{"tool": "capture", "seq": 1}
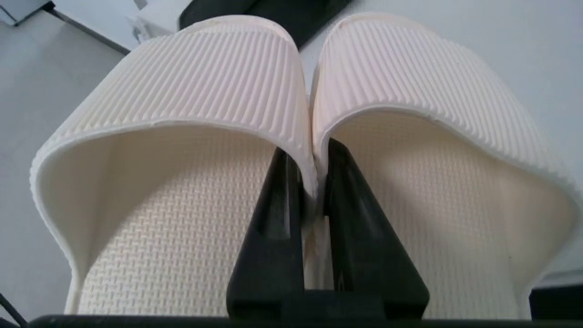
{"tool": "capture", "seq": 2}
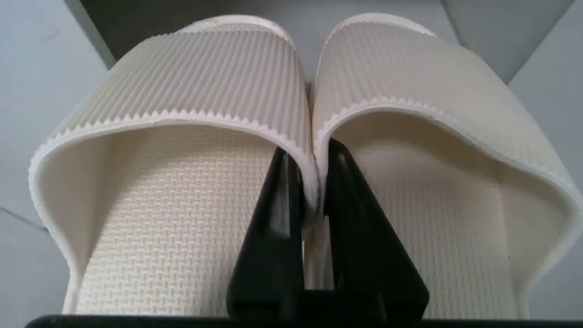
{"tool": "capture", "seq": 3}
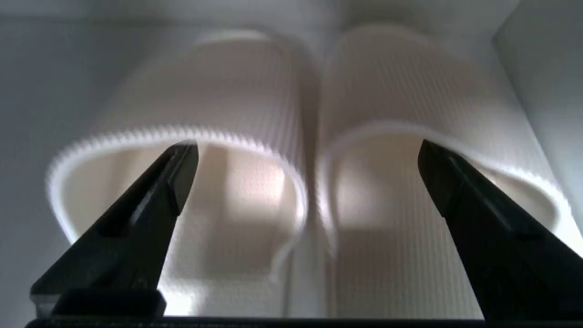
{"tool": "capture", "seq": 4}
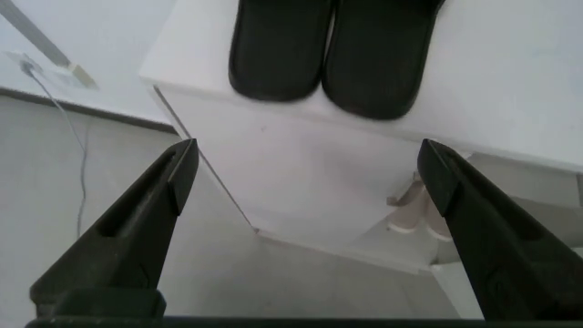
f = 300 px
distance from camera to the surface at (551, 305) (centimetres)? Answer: roughly 6.2 centimeters
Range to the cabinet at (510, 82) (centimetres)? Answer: roughly 27.9 centimeters
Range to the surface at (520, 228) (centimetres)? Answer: roughly 8.0 centimeters
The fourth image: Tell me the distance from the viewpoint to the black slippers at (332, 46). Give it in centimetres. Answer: roughly 26.7 centimeters
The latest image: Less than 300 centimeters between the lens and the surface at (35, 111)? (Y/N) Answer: Y
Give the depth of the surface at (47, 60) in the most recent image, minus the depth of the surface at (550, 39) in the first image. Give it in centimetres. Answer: 51.4 centimeters
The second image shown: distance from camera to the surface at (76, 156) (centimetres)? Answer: roughly 11.2 centimeters
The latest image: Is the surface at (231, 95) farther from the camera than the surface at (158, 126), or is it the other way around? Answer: the surface at (158, 126)
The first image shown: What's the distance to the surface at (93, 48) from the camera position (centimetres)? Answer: roughly 156.3 centimeters
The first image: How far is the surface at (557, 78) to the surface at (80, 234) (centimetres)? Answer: roughly 45.1 centimeters
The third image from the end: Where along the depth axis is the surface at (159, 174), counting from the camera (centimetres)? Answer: roughly 12.5 centimeters
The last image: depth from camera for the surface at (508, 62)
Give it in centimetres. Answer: roughly 28.9 centimeters
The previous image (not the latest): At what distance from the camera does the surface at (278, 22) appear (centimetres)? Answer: roughly 18.7 centimeters
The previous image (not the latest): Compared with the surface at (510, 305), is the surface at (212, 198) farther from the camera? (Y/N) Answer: Y
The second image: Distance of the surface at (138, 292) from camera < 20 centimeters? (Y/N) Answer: Y
